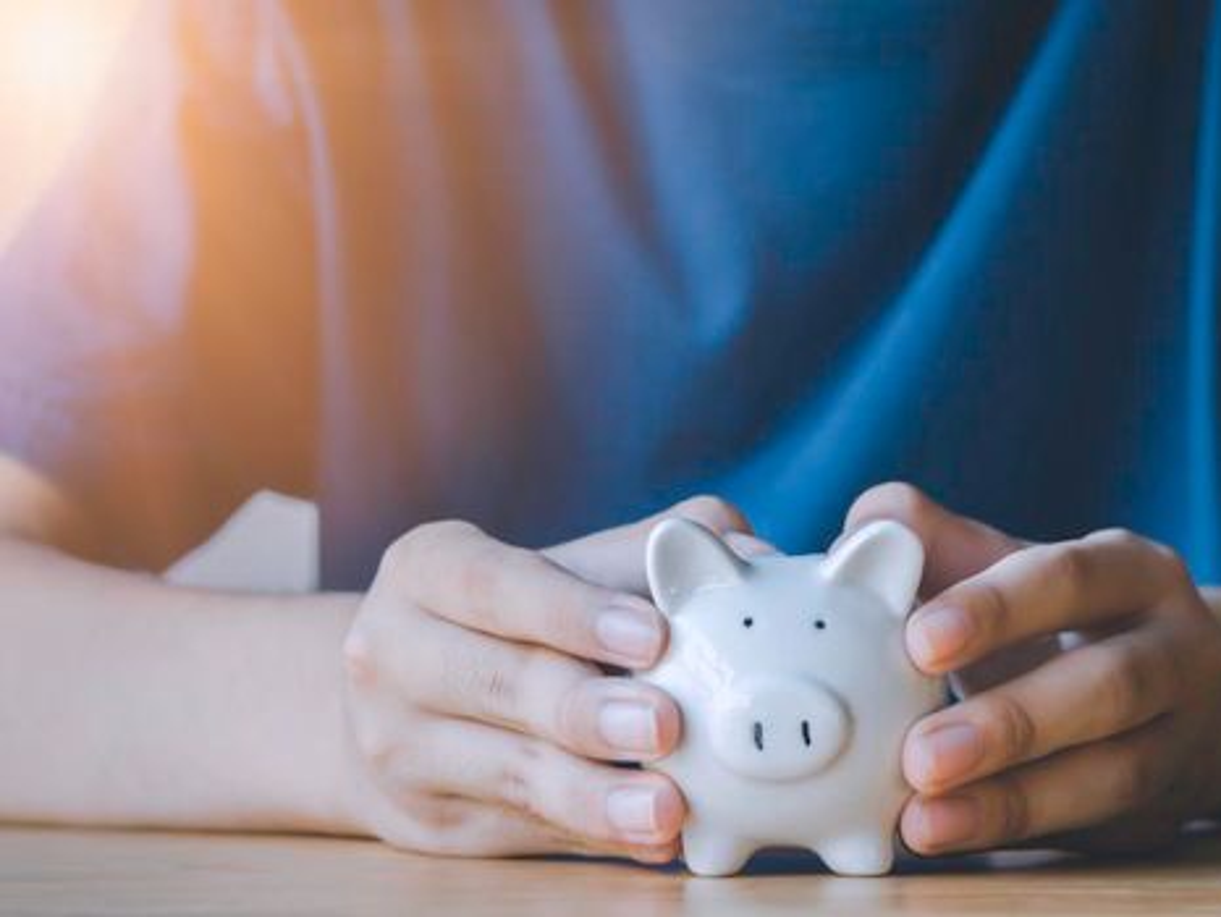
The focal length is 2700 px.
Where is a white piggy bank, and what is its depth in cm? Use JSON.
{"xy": [789, 692], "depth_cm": 53.3}
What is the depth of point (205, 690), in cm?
67.0
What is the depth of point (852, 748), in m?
0.54
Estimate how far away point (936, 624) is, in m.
0.54
